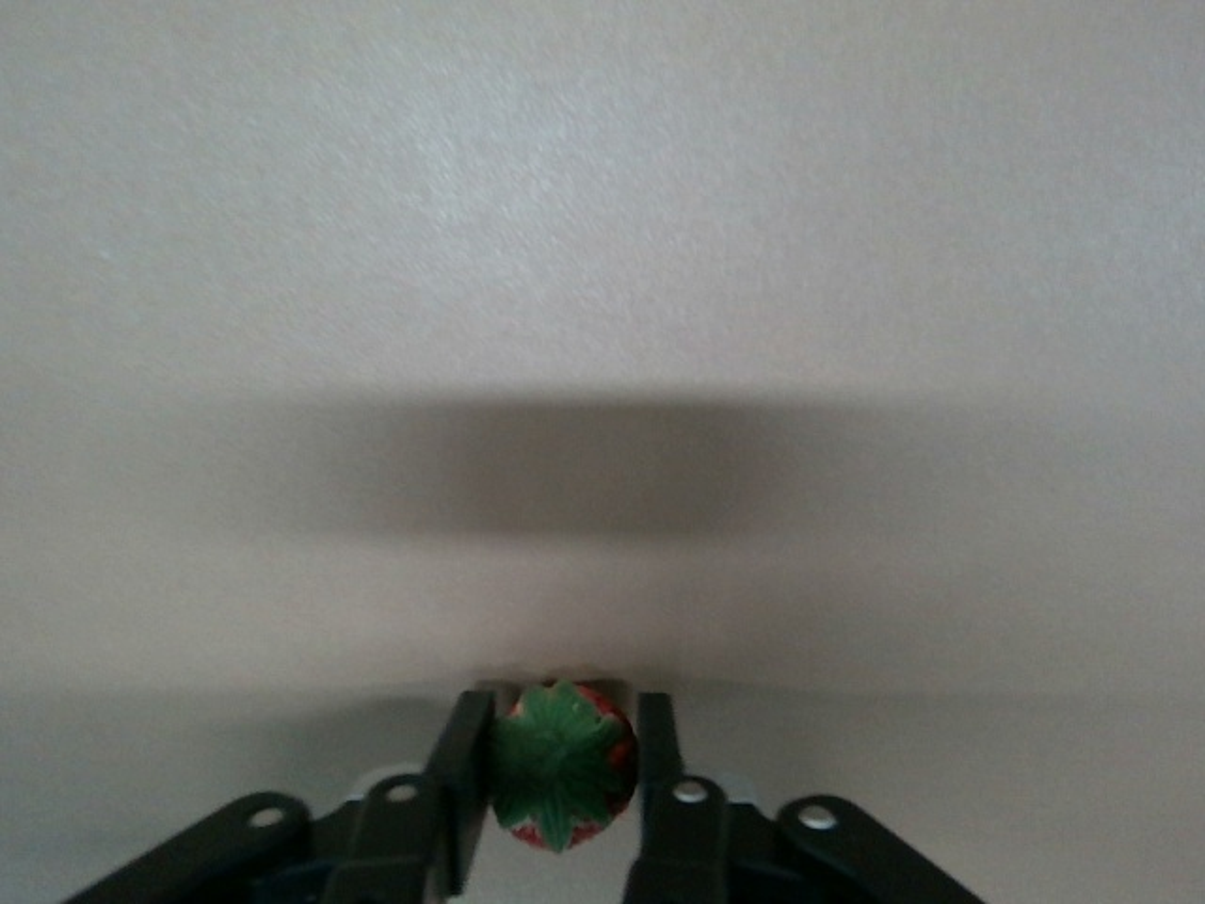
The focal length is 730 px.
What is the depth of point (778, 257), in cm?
14.3
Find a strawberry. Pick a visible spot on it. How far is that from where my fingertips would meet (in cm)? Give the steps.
Where the fingertips would meet: pixel (562, 736), depth ≈ 16.4 cm
Strawberry: pixel (562, 748), depth ≈ 14.1 cm
Ahead = object depth - fingertip depth = 14.1 - 16.4 = -2.3 cm
Right of the fingertips ≈ 0.1 cm
Down from the fingertips ≈ -0.6 cm
Total distance = sqrt(ahead^2 + right^2 + down^2) = sqrt((-2.3)^2 + 0.1^2 + (-0.6)^2) = 2.4 cm
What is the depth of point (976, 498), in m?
0.154
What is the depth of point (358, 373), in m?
0.144
